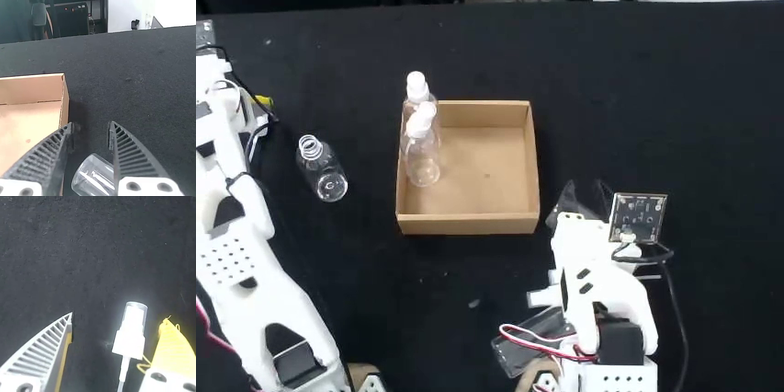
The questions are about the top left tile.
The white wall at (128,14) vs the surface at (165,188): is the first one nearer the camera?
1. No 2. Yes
1

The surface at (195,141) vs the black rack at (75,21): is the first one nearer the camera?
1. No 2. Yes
2

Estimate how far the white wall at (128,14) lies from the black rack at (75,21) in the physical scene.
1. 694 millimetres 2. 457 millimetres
2

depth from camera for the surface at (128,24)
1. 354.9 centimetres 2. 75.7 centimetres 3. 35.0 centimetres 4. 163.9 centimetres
4

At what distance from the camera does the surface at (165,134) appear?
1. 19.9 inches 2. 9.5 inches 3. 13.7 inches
2

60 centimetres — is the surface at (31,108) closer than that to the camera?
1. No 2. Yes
2

